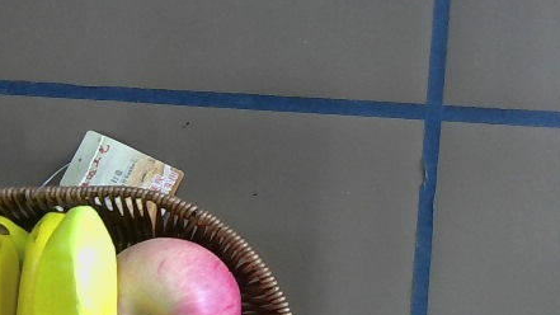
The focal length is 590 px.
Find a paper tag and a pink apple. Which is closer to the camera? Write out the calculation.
Paper tag: pixel (103, 161), depth ~ 38.4 cm
Pink apple: pixel (179, 292), depth ~ 30.1 cm
Compare the depths: 30.1 < 38.4
Closer to the camera: pink apple
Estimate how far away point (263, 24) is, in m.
0.38
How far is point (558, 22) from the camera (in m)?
0.36
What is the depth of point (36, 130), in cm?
39.8
